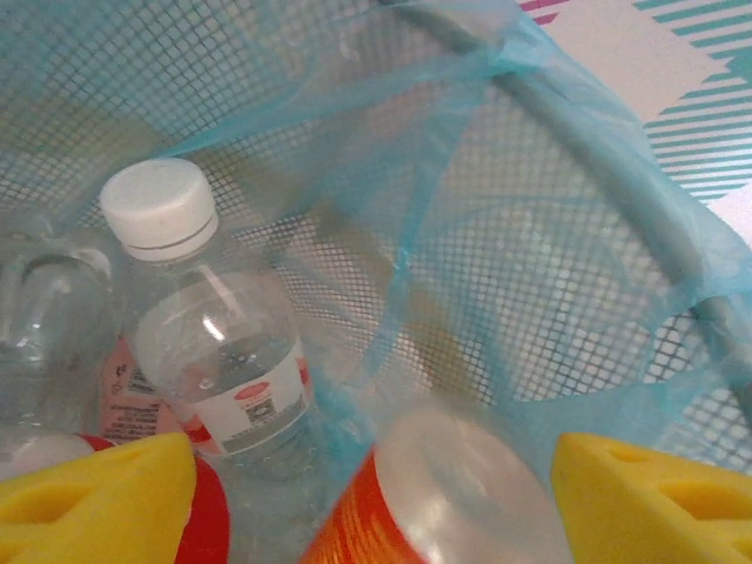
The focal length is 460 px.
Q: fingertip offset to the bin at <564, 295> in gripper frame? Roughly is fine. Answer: 5 cm to the right, 2 cm up and 4 cm forward
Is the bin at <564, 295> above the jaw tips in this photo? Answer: Yes
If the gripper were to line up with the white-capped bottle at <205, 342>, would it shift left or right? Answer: Left
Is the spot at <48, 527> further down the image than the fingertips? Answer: Yes
